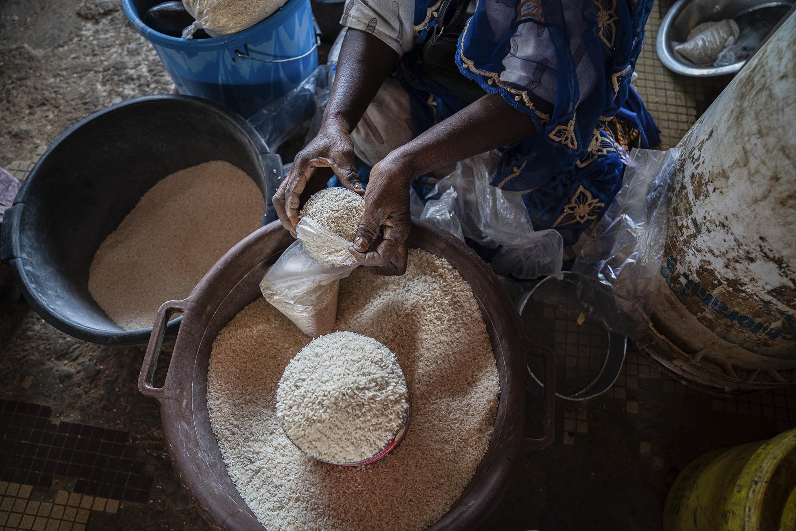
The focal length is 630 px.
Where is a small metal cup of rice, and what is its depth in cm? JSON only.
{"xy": [343, 400], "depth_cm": 73.8}
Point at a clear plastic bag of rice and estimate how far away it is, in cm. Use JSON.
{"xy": [315, 261], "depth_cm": 83.2}
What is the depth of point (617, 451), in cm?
108.7
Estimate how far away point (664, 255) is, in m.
0.943
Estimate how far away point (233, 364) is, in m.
0.876
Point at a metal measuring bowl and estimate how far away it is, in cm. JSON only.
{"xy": [389, 443], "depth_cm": 75.8}
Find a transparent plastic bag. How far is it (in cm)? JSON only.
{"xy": [629, 245], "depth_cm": 99.0}
